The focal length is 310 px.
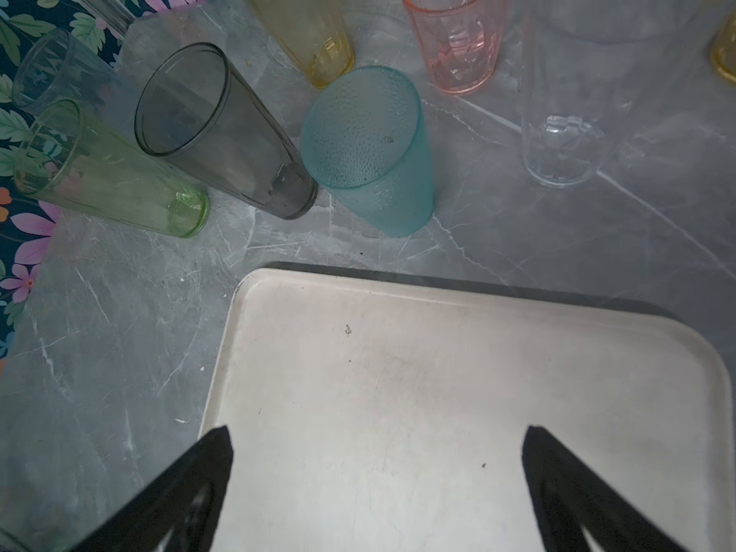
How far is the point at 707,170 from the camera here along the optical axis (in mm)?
213

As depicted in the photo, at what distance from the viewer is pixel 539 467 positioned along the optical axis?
85 millimetres

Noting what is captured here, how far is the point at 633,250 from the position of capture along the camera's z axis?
220 mm

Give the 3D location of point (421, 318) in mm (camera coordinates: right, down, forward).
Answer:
(45, 33, 260)

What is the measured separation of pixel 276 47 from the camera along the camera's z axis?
1.323 feet

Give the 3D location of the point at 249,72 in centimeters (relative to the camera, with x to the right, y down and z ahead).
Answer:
(-15.9, -25.7, 41.2)

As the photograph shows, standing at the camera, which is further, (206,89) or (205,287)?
(205,287)

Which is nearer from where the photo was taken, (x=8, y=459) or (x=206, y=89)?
(x=206, y=89)

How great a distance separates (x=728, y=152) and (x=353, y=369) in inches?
12.49

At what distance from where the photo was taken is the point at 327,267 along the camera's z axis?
306 mm

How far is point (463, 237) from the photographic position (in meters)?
0.27

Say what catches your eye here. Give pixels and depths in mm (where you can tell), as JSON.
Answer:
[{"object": "clear glass", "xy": [558, 138]}, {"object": "tray", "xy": [439, 382], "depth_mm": 245}]

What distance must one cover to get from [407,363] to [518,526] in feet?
0.40

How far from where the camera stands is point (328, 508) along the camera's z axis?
0.26 meters

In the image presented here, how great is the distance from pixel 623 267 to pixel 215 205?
41.0 cm

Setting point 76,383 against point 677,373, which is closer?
point 677,373

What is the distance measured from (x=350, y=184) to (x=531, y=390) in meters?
0.18

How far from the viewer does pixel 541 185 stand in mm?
251
